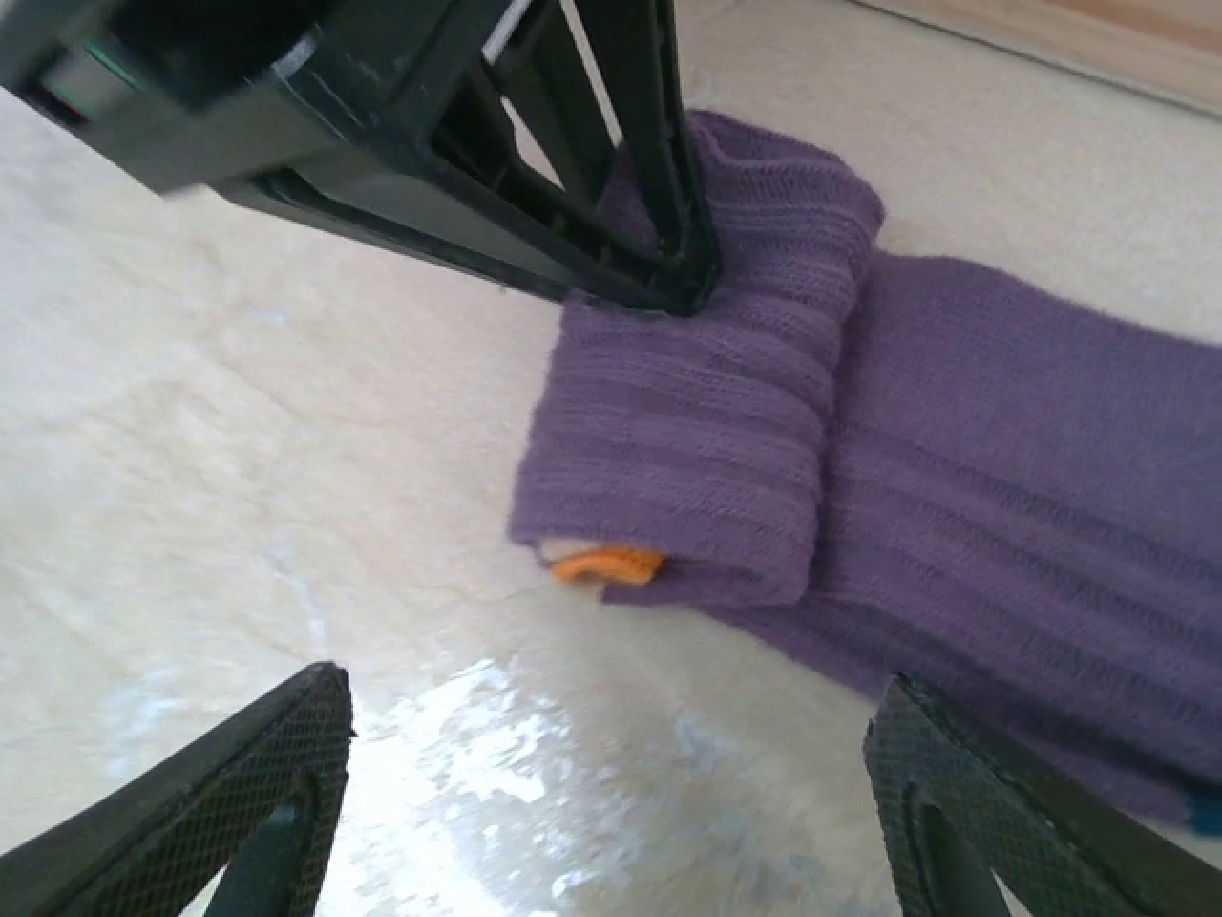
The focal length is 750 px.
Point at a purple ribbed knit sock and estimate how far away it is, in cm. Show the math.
Position in the image: (919, 467)
Edge pixels: (842, 681), (1005, 275)
Size in the image = √((1005 − 842)² + (681 − 275)²) = 437 px
True size ≈ 9.1 cm
Depth = focal length × true size ÷ size in the image = 750 × 9.1 ÷ 437 = 15.6 cm
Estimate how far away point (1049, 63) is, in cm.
17.7
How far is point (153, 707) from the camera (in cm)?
17.0
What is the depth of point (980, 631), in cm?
13.3
